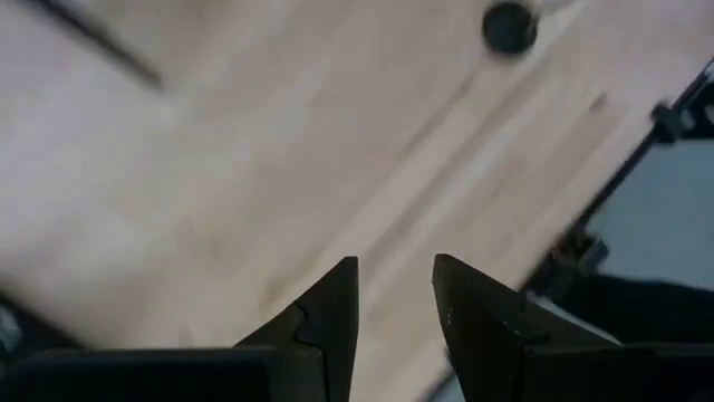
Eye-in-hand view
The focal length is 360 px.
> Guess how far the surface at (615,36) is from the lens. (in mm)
439 mm.
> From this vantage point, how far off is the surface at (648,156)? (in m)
0.478 m.
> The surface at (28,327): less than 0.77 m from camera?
Yes.
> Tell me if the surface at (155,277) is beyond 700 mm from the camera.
No.
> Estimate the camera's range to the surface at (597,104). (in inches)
17.6 in.
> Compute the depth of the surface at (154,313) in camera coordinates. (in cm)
37.2 cm.
